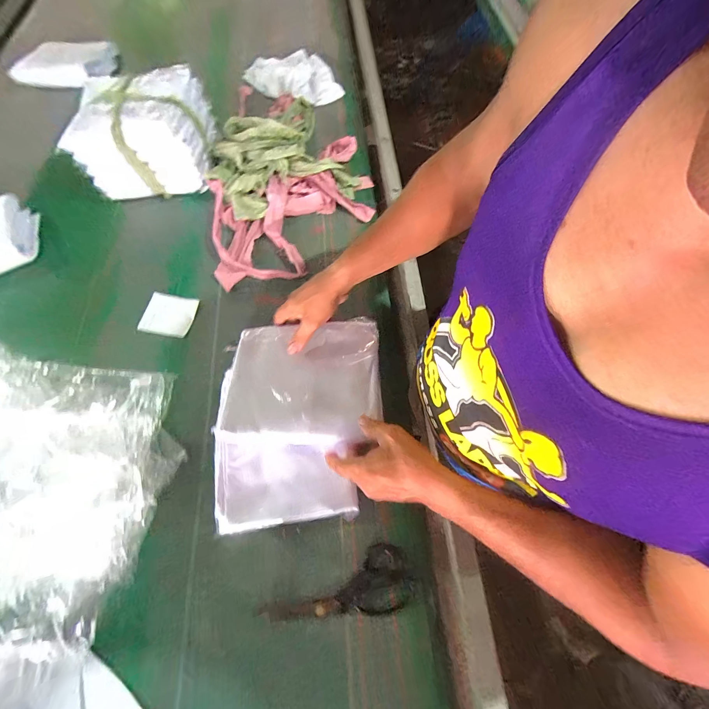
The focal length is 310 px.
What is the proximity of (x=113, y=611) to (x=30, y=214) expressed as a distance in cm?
82.6

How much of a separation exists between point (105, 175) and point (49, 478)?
88.8cm

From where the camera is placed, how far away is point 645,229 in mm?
159

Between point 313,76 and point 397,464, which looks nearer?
point 397,464

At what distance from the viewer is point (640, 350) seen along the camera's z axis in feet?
0.550

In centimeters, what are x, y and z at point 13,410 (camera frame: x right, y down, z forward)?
(-52.7, 8.6, 47.6)

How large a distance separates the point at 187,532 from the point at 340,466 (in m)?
0.295

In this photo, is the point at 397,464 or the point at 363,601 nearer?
the point at 397,464

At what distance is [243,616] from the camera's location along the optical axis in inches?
16.29

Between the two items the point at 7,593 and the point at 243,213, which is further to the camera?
the point at 243,213

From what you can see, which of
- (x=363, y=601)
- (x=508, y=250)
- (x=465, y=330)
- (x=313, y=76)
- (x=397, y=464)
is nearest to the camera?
(x=508, y=250)

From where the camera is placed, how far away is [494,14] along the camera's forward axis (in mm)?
1452

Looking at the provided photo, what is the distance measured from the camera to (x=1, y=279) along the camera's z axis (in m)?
0.618

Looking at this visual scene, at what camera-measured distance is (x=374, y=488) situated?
0.368 meters

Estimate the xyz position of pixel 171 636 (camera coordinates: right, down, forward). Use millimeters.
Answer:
(-242, 374, 409)

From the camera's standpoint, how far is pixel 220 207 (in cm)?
66.9

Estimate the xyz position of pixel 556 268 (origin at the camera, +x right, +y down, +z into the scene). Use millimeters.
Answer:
(132, -56, 202)

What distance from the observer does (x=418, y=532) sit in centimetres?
44.8

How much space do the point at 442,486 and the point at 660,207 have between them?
11.67 inches

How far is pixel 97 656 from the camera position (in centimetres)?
39.8

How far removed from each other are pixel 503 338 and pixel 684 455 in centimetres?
12.5

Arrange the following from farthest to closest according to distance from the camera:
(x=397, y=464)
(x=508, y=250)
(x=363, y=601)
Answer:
(x=363, y=601)
(x=397, y=464)
(x=508, y=250)

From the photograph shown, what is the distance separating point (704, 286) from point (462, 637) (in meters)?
0.467
